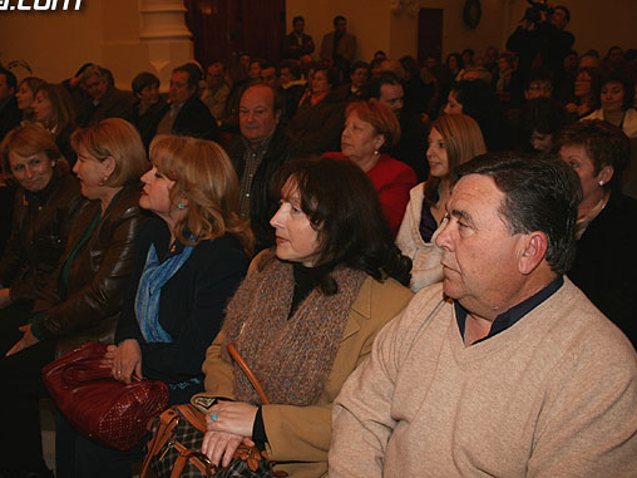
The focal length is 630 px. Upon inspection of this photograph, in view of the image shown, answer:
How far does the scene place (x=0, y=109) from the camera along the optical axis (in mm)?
5690

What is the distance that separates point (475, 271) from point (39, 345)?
83.1 inches

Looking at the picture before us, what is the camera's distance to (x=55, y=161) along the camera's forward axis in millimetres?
3249

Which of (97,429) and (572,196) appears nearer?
(572,196)

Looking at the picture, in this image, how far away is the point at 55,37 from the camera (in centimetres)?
924

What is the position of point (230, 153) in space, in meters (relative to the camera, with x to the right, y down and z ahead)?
(-0.59, -0.56, 4.16)

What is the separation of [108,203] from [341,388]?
1613mm

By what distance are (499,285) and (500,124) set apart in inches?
124

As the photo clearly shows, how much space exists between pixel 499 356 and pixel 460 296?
161 mm

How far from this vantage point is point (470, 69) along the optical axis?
17.1ft

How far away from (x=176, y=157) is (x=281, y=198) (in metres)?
0.66

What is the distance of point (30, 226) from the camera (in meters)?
3.24

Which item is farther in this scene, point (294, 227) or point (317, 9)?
point (317, 9)

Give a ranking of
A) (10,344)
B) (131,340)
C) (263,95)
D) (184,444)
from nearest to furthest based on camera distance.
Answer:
(184,444)
(131,340)
(10,344)
(263,95)

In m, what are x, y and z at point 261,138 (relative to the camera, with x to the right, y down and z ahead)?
(-0.37, -0.64, 4.04)

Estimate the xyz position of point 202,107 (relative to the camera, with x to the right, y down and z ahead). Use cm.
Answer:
(-104, -118, 565)

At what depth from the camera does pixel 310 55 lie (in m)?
11.0

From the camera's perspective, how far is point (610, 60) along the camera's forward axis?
10218 mm

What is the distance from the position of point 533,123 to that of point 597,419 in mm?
2967

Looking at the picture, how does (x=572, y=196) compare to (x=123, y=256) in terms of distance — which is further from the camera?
(x=123, y=256)

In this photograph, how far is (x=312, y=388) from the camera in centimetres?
187

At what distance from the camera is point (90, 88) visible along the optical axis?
641 centimetres

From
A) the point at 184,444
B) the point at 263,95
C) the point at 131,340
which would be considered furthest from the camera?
the point at 263,95
